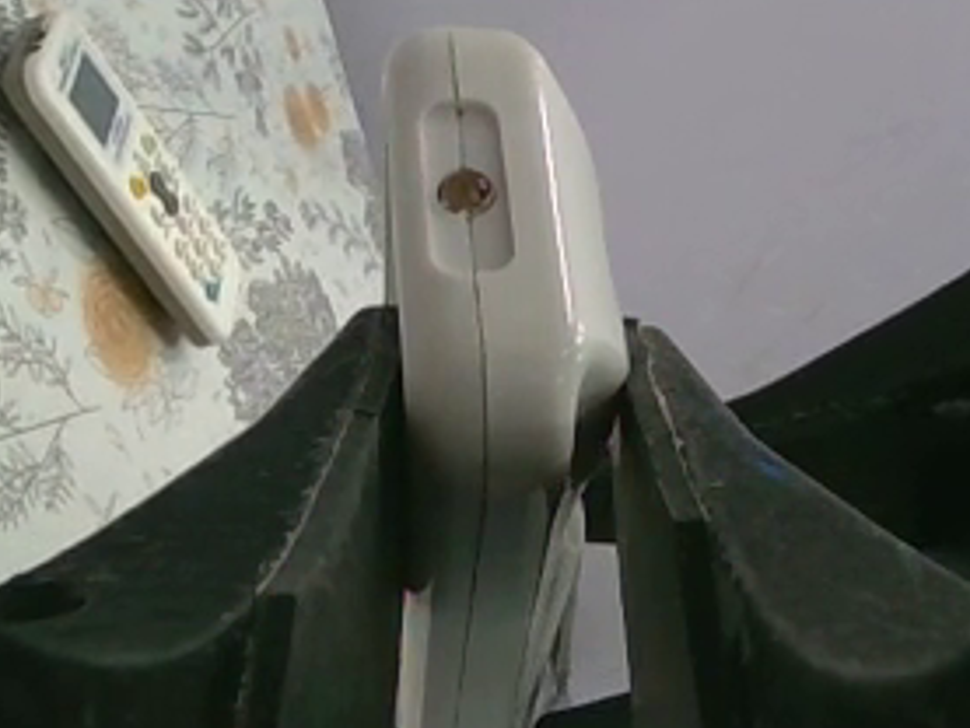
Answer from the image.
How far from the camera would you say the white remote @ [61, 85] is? 44.4 centimeters
